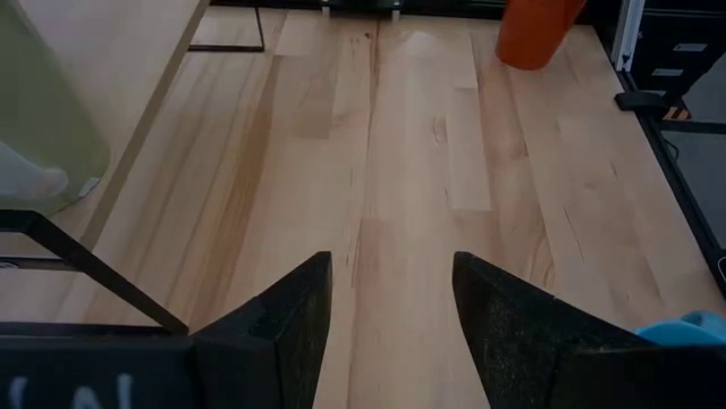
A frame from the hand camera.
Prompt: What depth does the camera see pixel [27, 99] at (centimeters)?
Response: Roughly 16.4 cm from the viewpoint.

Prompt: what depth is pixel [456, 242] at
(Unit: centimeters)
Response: I'd estimate 35.7 cm.

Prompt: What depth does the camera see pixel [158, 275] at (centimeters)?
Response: 33.0 cm.

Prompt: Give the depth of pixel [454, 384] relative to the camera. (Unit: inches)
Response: Roughly 11.4 in from the viewpoint.

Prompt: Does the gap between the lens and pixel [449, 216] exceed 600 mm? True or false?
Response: false

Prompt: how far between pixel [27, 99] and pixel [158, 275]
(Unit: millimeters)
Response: It comes to 202 mm.

